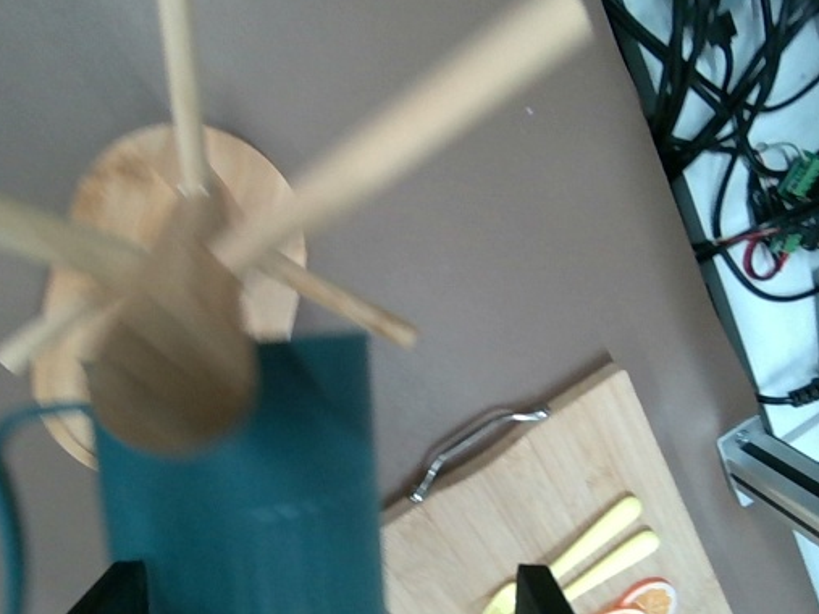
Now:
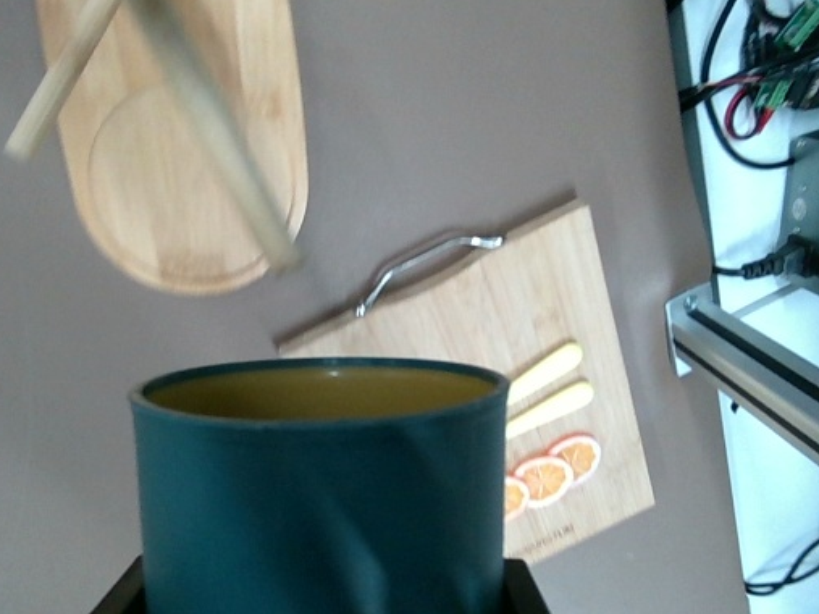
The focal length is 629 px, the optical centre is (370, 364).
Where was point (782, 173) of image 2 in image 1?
[810, 302]
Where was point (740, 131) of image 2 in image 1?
[761, 272]
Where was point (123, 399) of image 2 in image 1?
hidden
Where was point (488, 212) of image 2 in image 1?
[528, 386]
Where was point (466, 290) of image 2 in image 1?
[516, 463]
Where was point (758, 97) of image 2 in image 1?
[773, 244]
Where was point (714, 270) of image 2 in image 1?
[760, 400]
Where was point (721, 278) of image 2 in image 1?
[768, 407]
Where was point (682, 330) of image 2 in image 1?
[738, 465]
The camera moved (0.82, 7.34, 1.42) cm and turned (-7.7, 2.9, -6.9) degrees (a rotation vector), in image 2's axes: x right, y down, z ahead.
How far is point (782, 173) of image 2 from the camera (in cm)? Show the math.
In image 1: (810, 302)
Lens distortion: small
Corrected for the turn = (810, 302) rotated by (7.7, -2.9, 6.9) degrees = (780, 270)
Shift in y = 270 − 173 = 97 px
Pixels from centre = 270 − 364 = -94 px
Depth = (focal length × move down − pixels from centre × move ahead) ÷ shift = (629 × 7.34 − (-94) × 1.42) ÷ 97 = (4616.86 − (-133.48)) ÷ 97 = 4750.34 ÷ 97 = 49.0 cm
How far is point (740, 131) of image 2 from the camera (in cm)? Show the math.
In image 1: (761, 272)
Lens distortion: small
Corrected for the turn = (761, 272) rotated by (7.7, -2.9, 6.9) degrees = (740, 234)
Shift in y = 234 − 131 = 103 px
Pixels from centre = 234 − 364 = -130 px
Depth = (focal length × move down − pixels from centre × move ahead) ÷ shift = (629 × 7.34 − (-130) × 1.42) ÷ 103 = (4616.86 − (-184.6)) ÷ 103 = 4801.46 ÷ 103 = 46.6 cm
